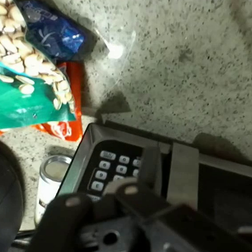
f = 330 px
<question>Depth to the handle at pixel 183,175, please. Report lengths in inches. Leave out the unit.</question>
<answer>13.0</answer>
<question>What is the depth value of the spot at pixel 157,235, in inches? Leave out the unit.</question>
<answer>3.6</answer>
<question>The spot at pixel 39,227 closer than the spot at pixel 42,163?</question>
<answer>Yes</answer>
